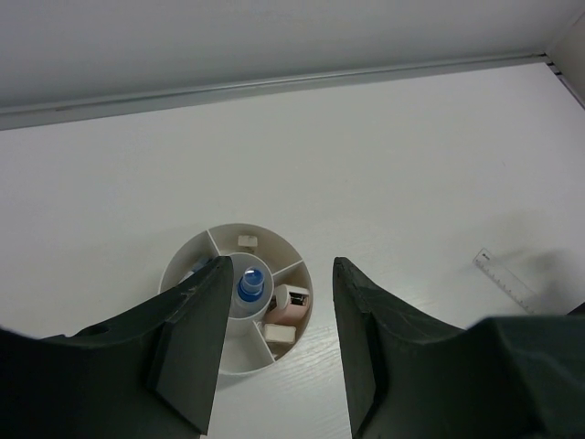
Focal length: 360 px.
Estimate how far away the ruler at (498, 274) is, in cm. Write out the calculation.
Real size: about 10.7 cm
Opposite edges: (477, 254), (536, 308)
Size in the image = sqrt((536 - 477)^2 + (308 - 254)^2) = 80 px
Depth = focal length * real size / size in the image = 360 * 10.7 / 80 = 48.1 cm
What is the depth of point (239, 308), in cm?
31.8
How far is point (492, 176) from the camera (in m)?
0.588
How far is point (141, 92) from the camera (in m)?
0.563
